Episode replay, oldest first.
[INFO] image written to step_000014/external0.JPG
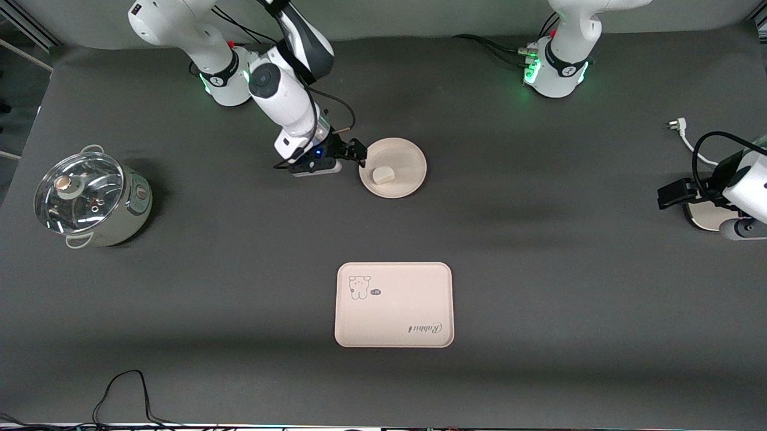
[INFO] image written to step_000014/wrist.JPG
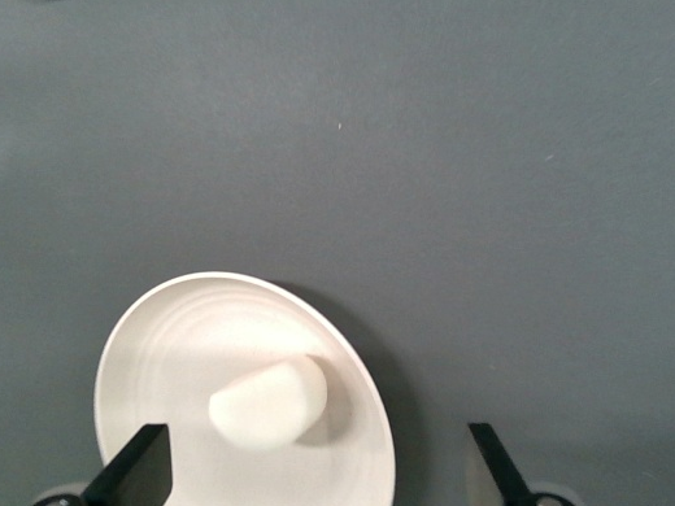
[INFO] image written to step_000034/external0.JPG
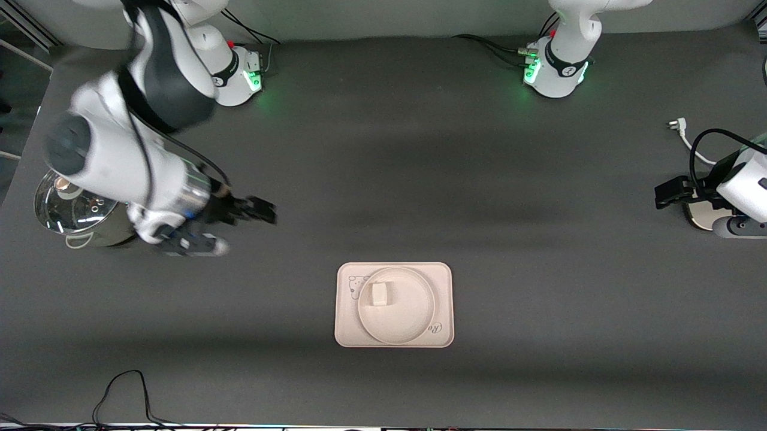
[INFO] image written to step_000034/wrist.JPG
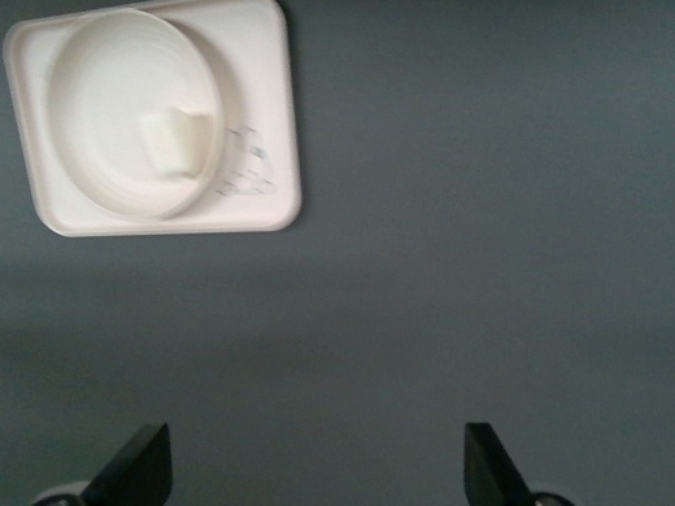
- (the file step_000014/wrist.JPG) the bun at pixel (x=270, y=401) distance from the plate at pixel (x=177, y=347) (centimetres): 7.9
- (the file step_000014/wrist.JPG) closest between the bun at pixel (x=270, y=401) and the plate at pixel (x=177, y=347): bun
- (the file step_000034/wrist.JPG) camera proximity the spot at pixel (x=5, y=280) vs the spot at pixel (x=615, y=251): spot at pixel (x=615, y=251)
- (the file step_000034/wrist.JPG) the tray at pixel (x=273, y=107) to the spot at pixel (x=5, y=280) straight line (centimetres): 39.5
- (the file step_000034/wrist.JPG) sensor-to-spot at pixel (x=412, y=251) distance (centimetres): 47.3
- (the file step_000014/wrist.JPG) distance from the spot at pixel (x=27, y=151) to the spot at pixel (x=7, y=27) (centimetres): 8.2
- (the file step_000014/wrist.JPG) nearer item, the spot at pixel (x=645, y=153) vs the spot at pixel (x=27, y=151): spot at pixel (x=645, y=153)
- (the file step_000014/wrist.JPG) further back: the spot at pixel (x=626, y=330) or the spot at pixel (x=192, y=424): spot at pixel (x=192, y=424)
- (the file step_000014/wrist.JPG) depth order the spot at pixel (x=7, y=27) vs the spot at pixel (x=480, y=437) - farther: spot at pixel (x=7, y=27)
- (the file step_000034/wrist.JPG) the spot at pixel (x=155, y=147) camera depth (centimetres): 51.1
